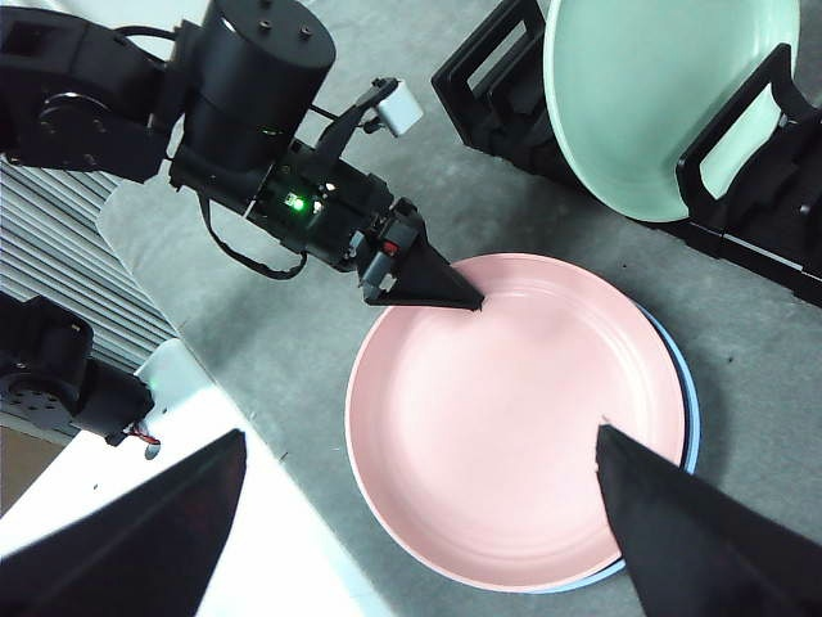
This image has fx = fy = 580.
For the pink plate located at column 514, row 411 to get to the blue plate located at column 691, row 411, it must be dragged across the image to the right.
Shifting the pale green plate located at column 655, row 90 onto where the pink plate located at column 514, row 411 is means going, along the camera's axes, 8.8 cm to the left, 20.9 cm down and 1.5 cm forward.
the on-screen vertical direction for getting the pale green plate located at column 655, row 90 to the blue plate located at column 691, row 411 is down
